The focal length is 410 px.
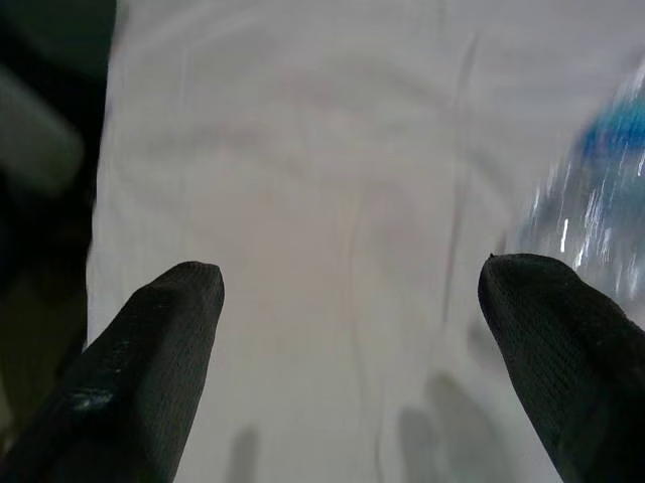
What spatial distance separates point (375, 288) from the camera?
211mm

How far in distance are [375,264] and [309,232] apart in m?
0.047

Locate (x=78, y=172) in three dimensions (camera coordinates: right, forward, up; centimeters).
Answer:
(-28.6, 46.7, 7.8)

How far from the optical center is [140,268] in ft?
0.946

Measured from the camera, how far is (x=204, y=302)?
8.7 centimetres

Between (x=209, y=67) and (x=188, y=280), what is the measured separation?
0.340 metres

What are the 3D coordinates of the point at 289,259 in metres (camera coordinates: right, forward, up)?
(-0.021, 0.239, -0.011)

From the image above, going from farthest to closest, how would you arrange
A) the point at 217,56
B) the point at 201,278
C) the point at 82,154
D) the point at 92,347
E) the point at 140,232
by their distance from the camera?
the point at 82,154 → the point at 217,56 → the point at 140,232 → the point at 201,278 → the point at 92,347

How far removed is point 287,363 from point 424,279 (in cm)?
8.2

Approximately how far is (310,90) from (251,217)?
11.0 centimetres

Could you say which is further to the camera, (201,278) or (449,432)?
(449,432)

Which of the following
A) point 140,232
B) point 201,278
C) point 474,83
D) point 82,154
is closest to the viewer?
point 201,278

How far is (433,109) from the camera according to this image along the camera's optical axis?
0.253 metres

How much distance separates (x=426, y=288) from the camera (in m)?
0.202

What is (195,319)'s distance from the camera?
7.9 centimetres

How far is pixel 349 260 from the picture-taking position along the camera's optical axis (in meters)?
0.224

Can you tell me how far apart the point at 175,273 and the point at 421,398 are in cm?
13.4

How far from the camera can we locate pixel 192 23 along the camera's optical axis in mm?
425

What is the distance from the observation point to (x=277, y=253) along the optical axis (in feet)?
0.801

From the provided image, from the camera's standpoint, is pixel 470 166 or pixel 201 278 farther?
pixel 470 166

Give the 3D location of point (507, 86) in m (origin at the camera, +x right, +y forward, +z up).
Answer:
(0.108, 0.242, 0.092)

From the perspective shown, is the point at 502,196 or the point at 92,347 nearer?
the point at 92,347

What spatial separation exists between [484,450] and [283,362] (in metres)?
0.101
